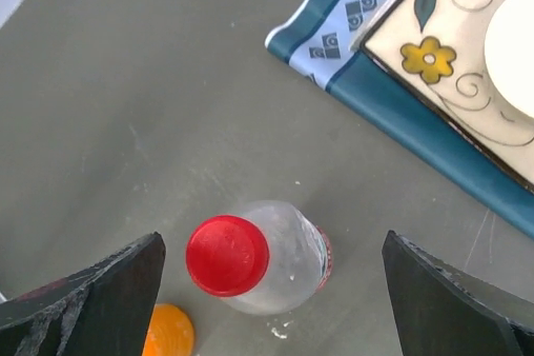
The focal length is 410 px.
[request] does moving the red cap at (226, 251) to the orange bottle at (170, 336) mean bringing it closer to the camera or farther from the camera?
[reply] Farther
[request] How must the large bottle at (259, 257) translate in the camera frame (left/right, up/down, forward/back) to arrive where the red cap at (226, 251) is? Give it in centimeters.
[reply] Left: 1.2cm; up: 0.2cm; back: 0.1cm
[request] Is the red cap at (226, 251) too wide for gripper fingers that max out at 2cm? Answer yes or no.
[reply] Yes
